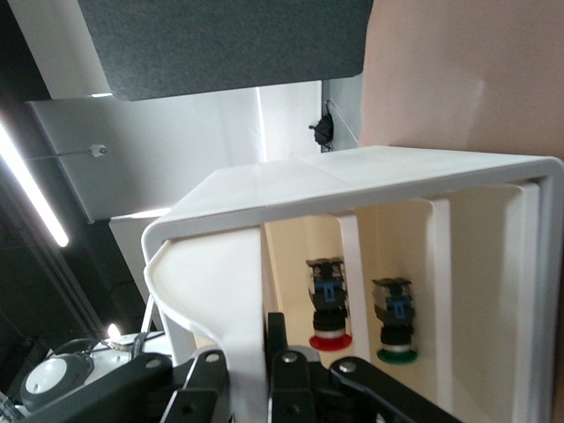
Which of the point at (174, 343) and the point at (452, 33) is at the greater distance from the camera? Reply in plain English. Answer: Probably the point at (452, 33).
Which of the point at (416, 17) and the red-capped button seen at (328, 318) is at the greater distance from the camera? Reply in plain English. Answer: Probably the point at (416, 17).
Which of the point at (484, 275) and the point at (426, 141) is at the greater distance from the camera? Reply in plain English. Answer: Probably the point at (426, 141).
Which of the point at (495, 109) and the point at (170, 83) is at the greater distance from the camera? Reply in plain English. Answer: Probably the point at (170, 83).
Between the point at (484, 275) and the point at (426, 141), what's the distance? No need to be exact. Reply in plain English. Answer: It comes to 192 mm.
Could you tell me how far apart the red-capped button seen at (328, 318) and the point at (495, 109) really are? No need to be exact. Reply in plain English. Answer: approx 239 mm
